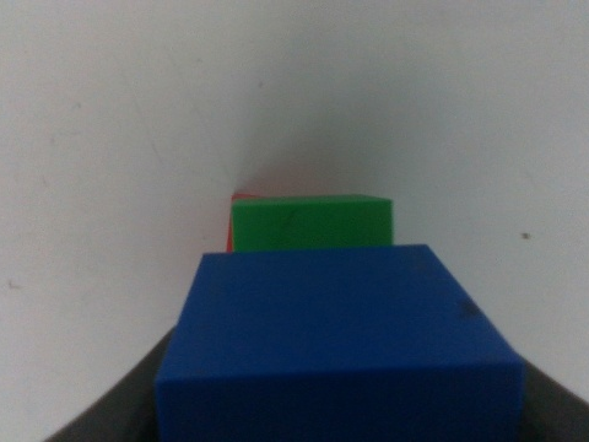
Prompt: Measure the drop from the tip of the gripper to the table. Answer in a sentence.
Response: The drop is 14.9 cm.

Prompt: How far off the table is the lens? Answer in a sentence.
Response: It's 26.5 cm up.

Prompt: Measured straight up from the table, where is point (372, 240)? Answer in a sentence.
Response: It's 9.7 cm up.

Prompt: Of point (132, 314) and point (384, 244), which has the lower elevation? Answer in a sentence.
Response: Point (132, 314) is lower.

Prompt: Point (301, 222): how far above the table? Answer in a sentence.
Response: Its height is 9.7 cm.

